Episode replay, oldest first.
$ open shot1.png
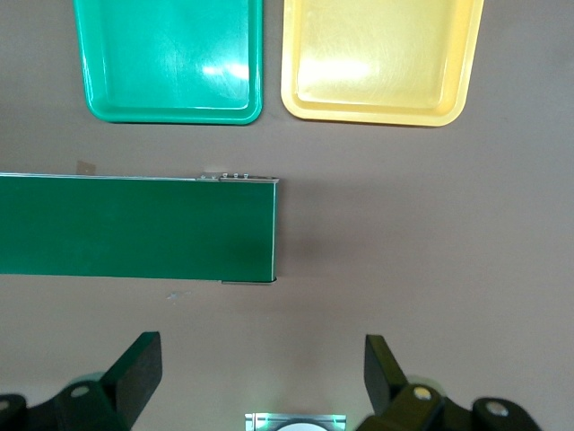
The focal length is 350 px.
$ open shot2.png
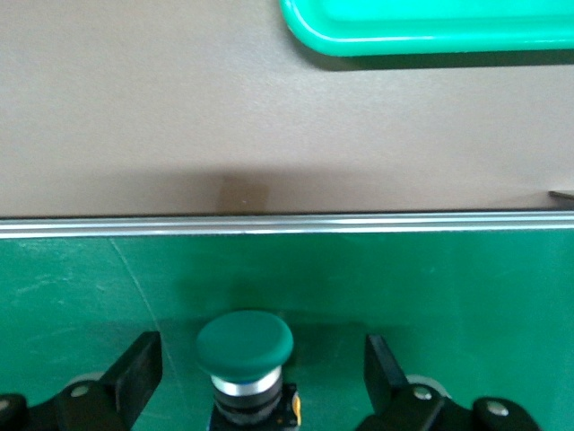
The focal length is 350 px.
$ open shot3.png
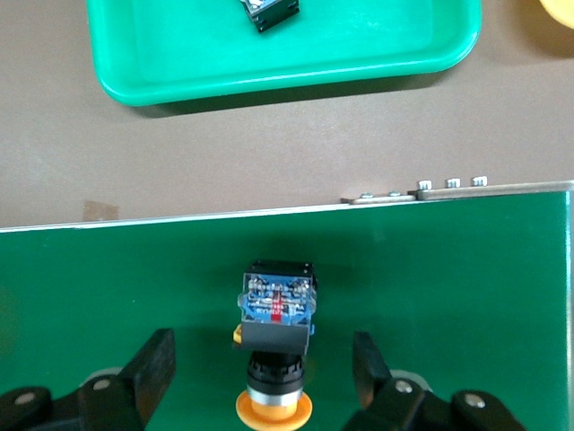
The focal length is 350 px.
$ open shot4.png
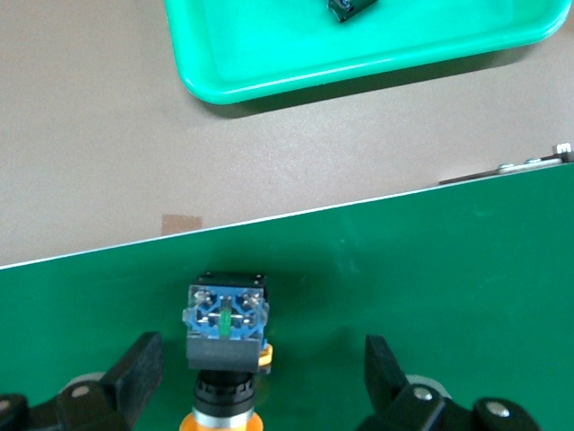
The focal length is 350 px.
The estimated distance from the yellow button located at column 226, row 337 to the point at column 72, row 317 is 92 millimeters.
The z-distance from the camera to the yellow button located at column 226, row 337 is 149 millimeters.
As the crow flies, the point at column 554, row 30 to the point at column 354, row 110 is 130 millimeters.
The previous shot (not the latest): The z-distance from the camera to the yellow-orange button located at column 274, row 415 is 151 millimeters.
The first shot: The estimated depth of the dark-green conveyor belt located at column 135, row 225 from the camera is 495 millimeters.
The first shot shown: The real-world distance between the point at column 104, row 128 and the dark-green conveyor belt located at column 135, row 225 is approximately 164 millimeters.
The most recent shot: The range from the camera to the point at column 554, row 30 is 217 millimeters.
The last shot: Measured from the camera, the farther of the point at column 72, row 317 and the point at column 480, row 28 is the point at column 480, row 28.
